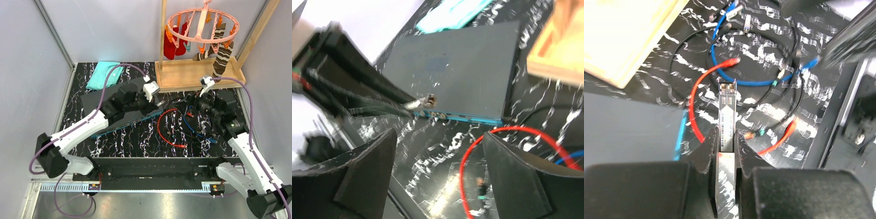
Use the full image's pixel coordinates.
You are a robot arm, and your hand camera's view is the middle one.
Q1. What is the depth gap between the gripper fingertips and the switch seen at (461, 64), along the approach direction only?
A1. The switch seen at (461, 64) is 13.2 inches ahead.

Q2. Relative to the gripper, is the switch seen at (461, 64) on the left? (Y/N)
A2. N

